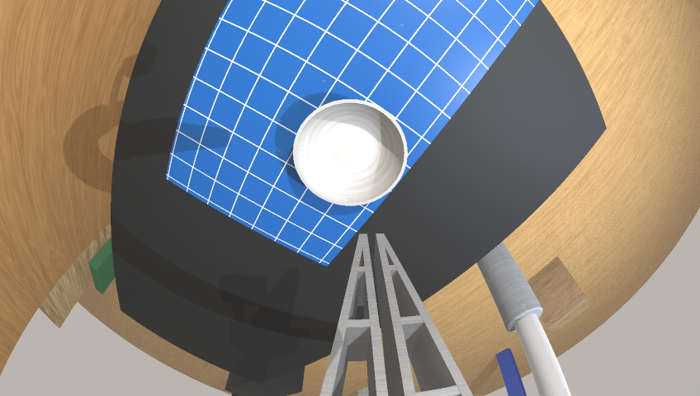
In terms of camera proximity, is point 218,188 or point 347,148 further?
point 218,188

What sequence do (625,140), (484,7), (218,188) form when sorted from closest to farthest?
1. (484,7)
2. (218,188)
3. (625,140)

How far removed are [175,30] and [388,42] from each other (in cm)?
21.5

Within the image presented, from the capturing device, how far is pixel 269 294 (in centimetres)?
36.3

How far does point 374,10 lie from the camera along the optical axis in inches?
6.84

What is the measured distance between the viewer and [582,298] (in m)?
0.875

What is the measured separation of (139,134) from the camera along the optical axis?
0.749 feet

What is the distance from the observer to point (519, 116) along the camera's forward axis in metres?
0.216

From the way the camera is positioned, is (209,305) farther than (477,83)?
Yes

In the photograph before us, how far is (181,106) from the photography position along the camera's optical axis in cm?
21.5

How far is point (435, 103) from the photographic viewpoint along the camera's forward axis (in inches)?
8.50

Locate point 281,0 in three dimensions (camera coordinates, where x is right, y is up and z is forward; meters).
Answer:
(-0.061, 0.174, 0.168)

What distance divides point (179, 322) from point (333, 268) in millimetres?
457

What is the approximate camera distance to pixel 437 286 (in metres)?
0.347

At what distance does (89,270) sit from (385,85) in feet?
6.192

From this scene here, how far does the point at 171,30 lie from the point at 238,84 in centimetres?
10.7

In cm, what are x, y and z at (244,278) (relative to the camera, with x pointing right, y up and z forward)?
(-15.9, -12.2, 34.5)

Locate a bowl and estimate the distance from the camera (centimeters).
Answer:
(350, 152), 23.9 centimeters
